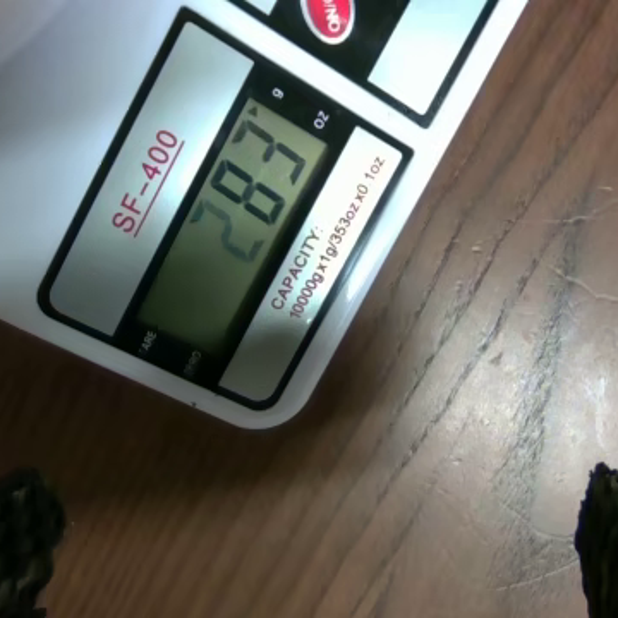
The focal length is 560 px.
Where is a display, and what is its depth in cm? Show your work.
Pixel: (242, 208)
Opposite edges: (180, 338), (290, 123)
Span in the image = √((290 - 180)² + (338 - 123)²) = 242 px
Actual span ≈ 5.3 cm
Distance = focal length · actual span / span in the image = 560 · 5.3 / 242 = 12.3 cm
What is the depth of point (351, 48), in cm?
12.0
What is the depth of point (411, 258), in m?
0.14
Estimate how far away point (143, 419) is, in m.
0.14
